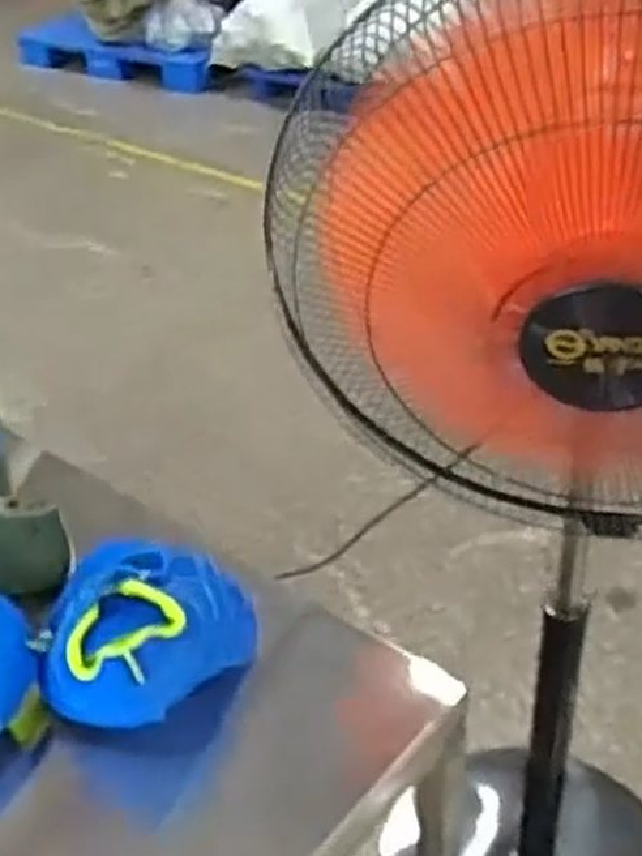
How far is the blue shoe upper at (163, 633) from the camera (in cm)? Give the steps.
Edge pixels: (48, 631), (258, 631)
Real size ≈ 15.7 cm
Size in pixels = 258 - 48 = 210 px
Focal length ≈ 1030 px
Distance from the camera = focal length * real size / size in pixels = 1030 * 15.7 / 210 = 77.0 cm
